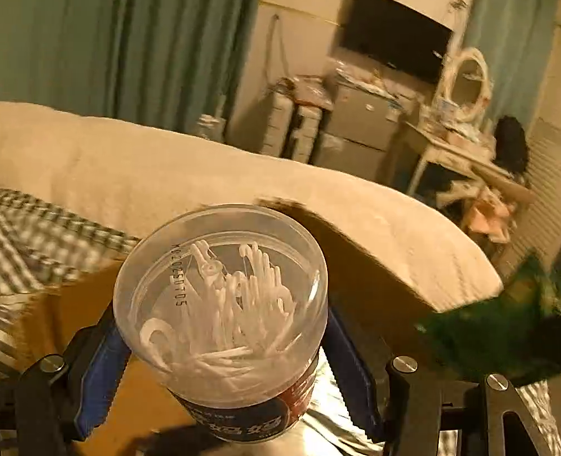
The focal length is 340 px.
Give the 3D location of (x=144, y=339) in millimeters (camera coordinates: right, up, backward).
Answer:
(-35, -30, -82)

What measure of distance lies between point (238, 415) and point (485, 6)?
2.70 metres

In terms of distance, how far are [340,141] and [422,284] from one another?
1.48 metres

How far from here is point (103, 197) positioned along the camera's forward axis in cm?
40.7

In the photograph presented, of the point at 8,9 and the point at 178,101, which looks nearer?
the point at 8,9

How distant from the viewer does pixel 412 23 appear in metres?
1.80

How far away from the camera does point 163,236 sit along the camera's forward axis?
0.11 m

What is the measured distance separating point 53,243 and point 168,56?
2005mm

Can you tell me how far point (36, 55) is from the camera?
3.460 ft

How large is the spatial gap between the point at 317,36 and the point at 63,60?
149.0cm

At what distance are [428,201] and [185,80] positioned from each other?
1711mm

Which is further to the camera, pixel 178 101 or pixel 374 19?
pixel 178 101

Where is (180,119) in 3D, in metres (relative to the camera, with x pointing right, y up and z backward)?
(-0.668, 0.736, -2.167)

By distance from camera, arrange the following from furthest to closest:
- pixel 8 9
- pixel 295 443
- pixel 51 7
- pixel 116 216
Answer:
1. pixel 51 7
2. pixel 8 9
3. pixel 116 216
4. pixel 295 443

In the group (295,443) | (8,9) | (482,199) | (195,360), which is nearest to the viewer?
(195,360)

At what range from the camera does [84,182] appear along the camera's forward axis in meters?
0.41

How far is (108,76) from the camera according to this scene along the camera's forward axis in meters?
1.89

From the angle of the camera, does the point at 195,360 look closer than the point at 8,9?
Yes

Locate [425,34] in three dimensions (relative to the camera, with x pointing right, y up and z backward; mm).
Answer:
(996, 1223, -1831)

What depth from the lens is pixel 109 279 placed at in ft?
0.64

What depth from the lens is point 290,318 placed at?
0.295 ft

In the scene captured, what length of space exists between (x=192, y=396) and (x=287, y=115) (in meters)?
1.77

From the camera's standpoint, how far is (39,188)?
1.245 ft
